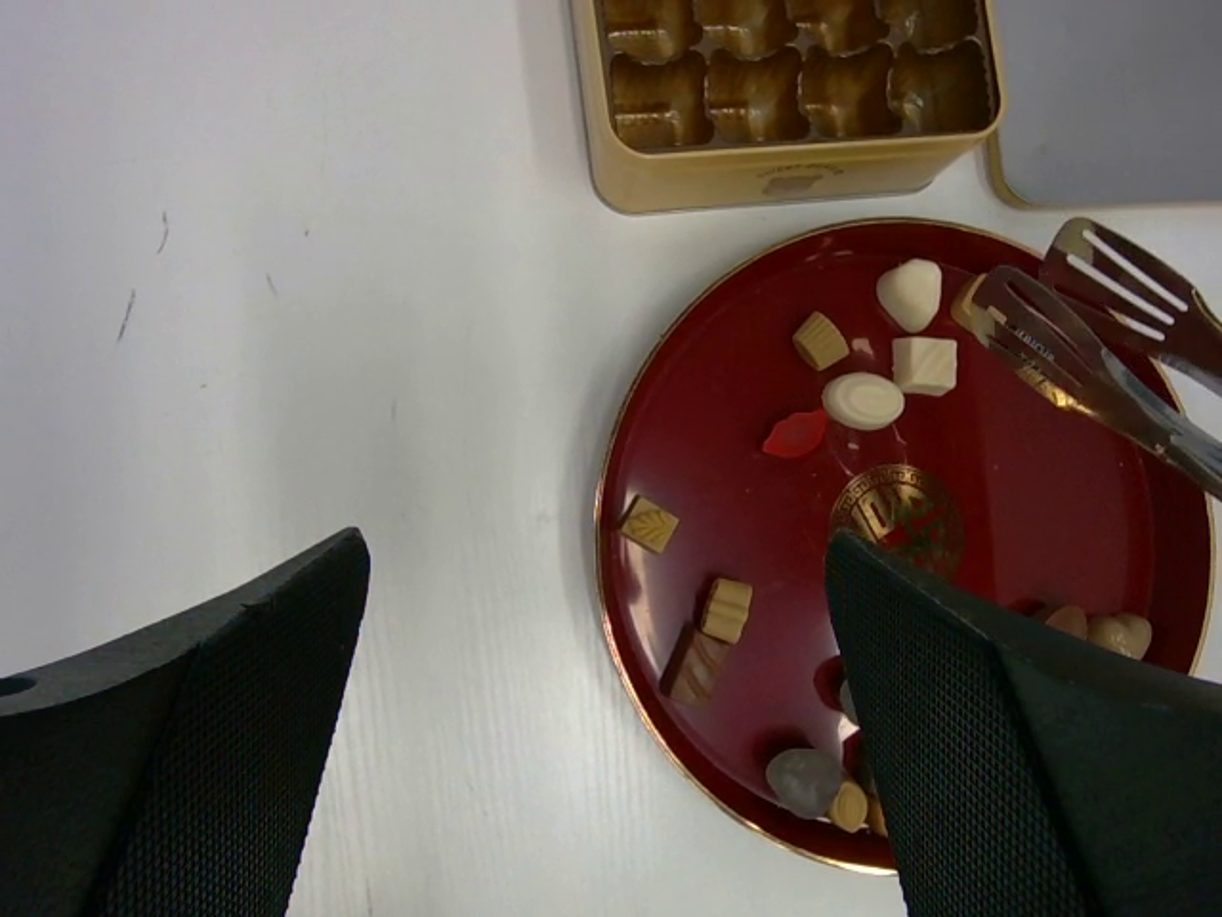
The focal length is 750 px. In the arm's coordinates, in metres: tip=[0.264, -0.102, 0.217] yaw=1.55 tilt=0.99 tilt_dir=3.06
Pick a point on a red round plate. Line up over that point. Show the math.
Red round plate: at (1054, 511)
Going straight down, the gripper lands at: (555, 550)
Error right in the image ≈ 0.251 m
Error up in the image ≈ 0.020 m
Image right, in the arm's axes = (cos(yaw), sin(yaw)) = (cos(1.55), sin(1.55)) = (0.021, 1.000)
Image up, in the arm's axes = (-sin(yaw), cos(yaw)) = (-1.000, 0.021)
Move = error right · image right + error up · image up = 0.251 · (0.021, 1.000) + 0.020 · (-1.000, 0.021) = (-0.015, 0.251) m
New position = tip + move = (0.264, -0.102) + (-0.015, 0.251) = (0.249, 0.149) m
Distance to move = √((-0.015)² + 0.251²) = 0.251 m
Lined up before the move (within 0.02 m)? 0.251 ≥ 0.02, so no
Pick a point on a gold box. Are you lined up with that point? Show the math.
Gold box: at (722, 104)
Going straight down, the gripper lands at: (555, 550)
Error right in the image ≈ 0.077 m
Error up in the image ≈ 0.212 m
Image right, in the arm's axes = (cos(yaw), sin(yaw)) = (cos(1.55), sin(1.55)) = (0.021, 1.000)
Image up, in the arm's axes = (-sin(yaw), cos(yaw)) = (-1.000, 0.021)
Move = error right · image right + error up · image up = 0.077 · (0.021, 1.000) + 0.212 · (-1.000, 0.021) = (-0.210, 0.081) m
New position = tip + move = (0.264, -0.102) + (-0.210, 0.081) = (0.054, -0.021) m
Distance to move = √((-0.210)² + 0.081²) = 0.225 m
Lined up (within 0.02 m)? 0.225 ≥ 0.02, so no
